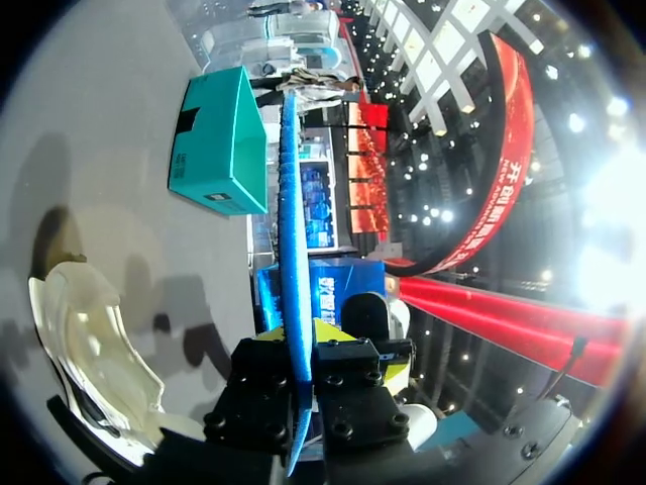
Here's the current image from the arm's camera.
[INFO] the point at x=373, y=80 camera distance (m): 6.23
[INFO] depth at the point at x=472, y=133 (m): 3.64
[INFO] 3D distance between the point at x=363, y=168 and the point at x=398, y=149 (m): 1.45
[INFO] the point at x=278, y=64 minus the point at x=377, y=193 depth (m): -2.94
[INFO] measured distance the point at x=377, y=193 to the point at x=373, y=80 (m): 4.59
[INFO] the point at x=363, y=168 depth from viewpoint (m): 6.73
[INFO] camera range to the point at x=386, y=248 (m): 6.69
